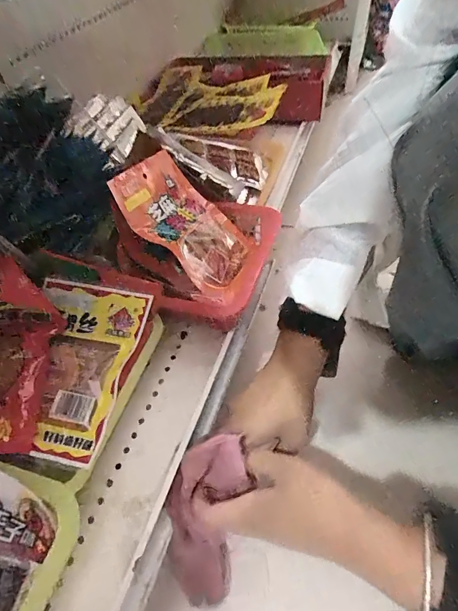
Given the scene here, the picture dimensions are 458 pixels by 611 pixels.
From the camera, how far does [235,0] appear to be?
2.338ft

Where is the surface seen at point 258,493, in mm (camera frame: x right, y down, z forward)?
(23, 145, 280)

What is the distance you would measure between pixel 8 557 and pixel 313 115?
2.455ft

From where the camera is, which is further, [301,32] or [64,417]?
[301,32]

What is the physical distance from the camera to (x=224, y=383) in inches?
14.67

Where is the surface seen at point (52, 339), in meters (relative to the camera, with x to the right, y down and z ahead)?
(-0.160, 0.031, 0.329)

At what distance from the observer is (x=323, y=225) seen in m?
0.323

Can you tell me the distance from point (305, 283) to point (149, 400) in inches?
7.64

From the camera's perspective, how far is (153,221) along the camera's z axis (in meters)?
0.370

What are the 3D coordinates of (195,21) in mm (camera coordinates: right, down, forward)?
(-60, -499, 640)

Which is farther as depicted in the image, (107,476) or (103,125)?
(103,125)

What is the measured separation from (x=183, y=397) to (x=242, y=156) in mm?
352

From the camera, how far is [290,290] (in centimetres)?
34.8

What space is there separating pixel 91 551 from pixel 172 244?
0.272m

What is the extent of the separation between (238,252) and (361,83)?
967 millimetres

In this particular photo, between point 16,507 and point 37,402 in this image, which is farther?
point 37,402

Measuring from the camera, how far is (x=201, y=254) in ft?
1.244

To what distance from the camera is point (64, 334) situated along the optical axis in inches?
13.21

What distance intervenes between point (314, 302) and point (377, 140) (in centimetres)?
13.7

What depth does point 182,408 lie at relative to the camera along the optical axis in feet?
1.215

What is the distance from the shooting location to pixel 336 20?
837 millimetres

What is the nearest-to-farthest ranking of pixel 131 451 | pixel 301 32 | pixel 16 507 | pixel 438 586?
1. pixel 438 586
2. pixel 16 507
3. pixel 131 451
4. pixel 301 32

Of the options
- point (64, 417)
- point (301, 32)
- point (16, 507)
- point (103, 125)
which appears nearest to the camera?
point (16, 507)
